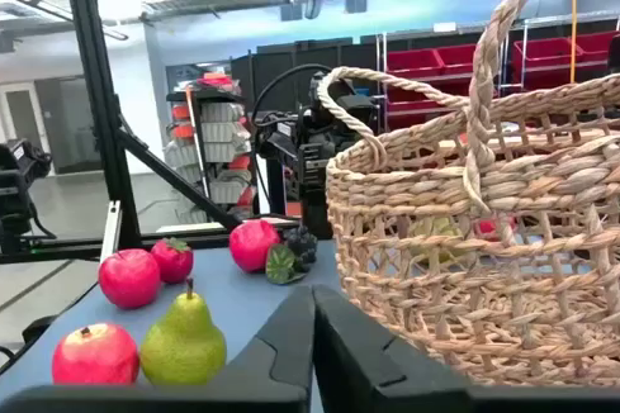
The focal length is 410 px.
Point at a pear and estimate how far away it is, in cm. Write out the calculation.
Location: (184, 341)
Edge pixels: (141, 362), (212, 321)
Size in the image = √((212 − 141)² + (362 − 321)²) = 82 px
Physical size ≈ 7.0 cm
Distance = focal length × physical size / size in the image = 410 × 7.0 / 82 = 35.0 cm
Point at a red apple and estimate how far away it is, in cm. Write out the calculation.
Location: (173, 254)
Edge pixels: (171, 238), (171, 283)
Size in the image = 283 − 238 = 45 px
Physical size ≈ 6.4 cm
Distance = focal length × physical size / size in the image = 410 × 6.4 / 45 = 58.3 cm
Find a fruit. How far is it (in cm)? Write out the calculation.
Location: (96, 350)
Edge pixels: (55, 353), (136, 353)
Size in the image = 136 − 55 = 81 px
Physical size ≈ 6.6 cm
Distance = focal length × physical size / size in the image = 410 × 6.6 / 81 = 33.4 cm
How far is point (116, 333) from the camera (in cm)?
37.3
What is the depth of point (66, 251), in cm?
80.3
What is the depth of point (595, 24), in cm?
341.3
